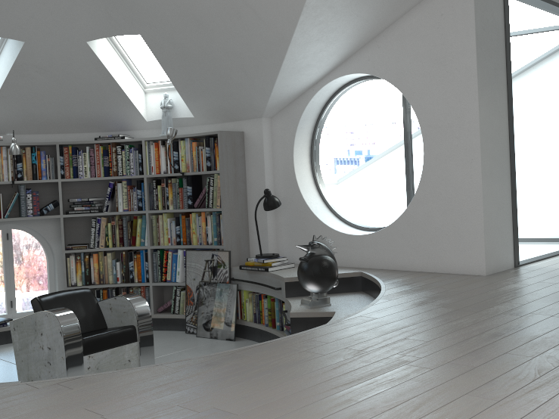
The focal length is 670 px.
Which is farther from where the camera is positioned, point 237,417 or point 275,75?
point 275,75

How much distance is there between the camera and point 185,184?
6.99 m

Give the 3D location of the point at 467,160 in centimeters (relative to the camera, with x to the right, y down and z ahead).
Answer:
(150, -39, 536)

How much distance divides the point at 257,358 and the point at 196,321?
3.84 metres

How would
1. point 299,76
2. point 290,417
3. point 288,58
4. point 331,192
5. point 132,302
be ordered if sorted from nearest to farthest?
1. point 290,417
2. point 132,302
3. point 288,58
4. point 299,76
5. point 331,192

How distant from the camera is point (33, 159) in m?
6.96

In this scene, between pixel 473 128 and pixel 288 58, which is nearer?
pixel 473 128

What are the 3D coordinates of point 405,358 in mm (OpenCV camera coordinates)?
(561, 663, 2998)

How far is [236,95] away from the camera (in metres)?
6.49

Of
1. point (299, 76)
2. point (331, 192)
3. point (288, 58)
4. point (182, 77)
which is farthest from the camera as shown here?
point (331, 192)

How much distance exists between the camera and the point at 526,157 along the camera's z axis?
28.0 metres

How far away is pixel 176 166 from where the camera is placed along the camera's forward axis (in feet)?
22.9

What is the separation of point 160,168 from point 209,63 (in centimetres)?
145

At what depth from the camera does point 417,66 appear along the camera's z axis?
561cm

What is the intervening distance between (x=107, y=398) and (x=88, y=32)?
4.38 m

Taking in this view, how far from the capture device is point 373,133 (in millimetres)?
36416

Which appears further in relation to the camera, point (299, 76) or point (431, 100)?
point (299, 76)

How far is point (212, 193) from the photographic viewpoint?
6788 millimetres

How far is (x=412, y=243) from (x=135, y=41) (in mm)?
16643

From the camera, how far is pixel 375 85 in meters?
36.3

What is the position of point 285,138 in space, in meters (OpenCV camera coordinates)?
(0.06, -0.71, 6.68)

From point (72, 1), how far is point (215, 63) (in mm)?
1349

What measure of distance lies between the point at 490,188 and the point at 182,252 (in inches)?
127
